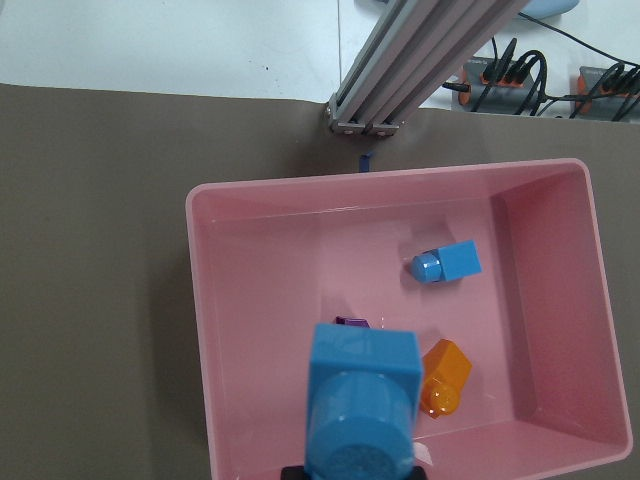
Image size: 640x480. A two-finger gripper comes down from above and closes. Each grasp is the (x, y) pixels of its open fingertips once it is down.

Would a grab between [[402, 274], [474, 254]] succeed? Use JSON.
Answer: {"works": true}

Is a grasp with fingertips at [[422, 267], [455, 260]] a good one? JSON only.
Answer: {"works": false, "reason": "too_narrow"}

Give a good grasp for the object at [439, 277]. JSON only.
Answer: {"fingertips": [[432, 237], [445, 291]]}

